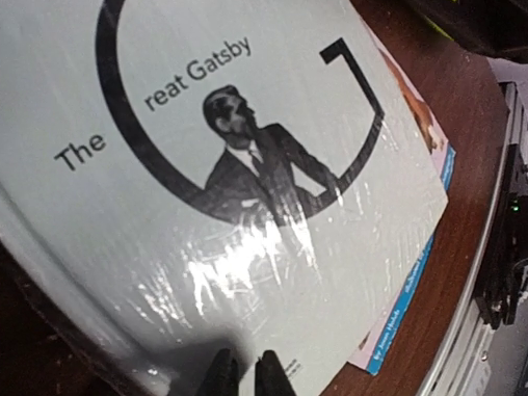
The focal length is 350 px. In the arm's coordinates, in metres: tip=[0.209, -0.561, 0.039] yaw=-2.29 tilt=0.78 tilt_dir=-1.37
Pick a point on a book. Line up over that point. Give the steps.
Book: at (213, 154)
Going straight down, the gripper lands at: (246, 365)
Error right in the image ≈ -0.012 m
Error up in the image ≈ 0.060 m
Image right, in the arm's axes = (cos(yaw), sin(yaw)) = (cos(-2.29), sin(-2.29)) = (-0.659, -0.752)
Image up, in the arm's axes = (-sin(yaw), cos(yaw)) = (0.752, -0.659)
Move = error right · image right + error up · image up = -0.012 · (-0.659, -0.752) + 0.060 · (0.752, -0.659) = (0.053, -0.031) m
New position = tip + move = (0.209, -0.561) + (0.053, -0.031) = (0.262, -0.592) m
Distance to move = √(0.053² + (-0.031)²) = 0.061 m
Lined up before moving (within 0.02 m)? 0.061 ≥ 0.02, so no
